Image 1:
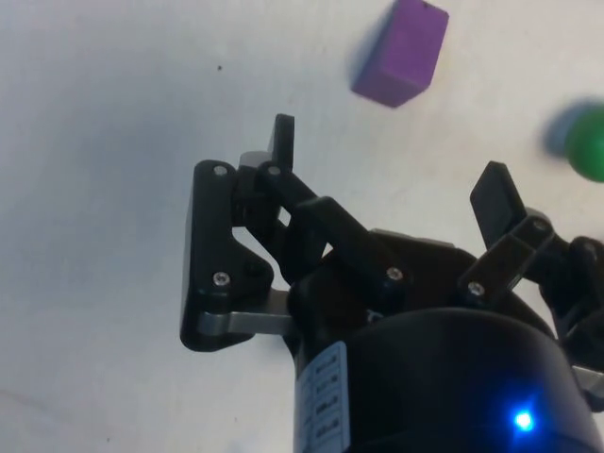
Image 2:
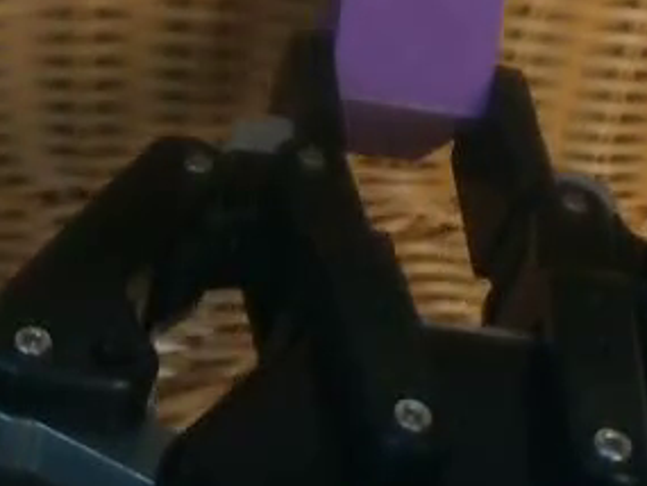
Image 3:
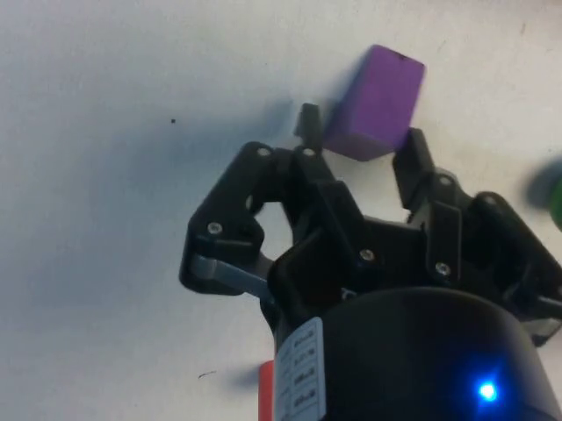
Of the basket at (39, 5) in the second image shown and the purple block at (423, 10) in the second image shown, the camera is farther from the basket.
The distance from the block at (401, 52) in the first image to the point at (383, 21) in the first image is 2.3 centimeters.
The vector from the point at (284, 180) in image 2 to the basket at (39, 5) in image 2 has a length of 11.6 centimeters.
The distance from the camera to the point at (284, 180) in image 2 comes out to 17.9 centimeters.
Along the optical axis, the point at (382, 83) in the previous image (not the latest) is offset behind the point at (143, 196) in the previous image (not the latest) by 3.8 centimeters.
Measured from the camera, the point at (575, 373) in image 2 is 14.9 centimeters away.
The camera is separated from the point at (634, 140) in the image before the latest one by 32.3 centimeters.
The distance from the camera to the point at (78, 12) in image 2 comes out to 27.8 centimeters.
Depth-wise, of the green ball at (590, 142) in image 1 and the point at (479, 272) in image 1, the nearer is the point at (479, 272) in image 1.
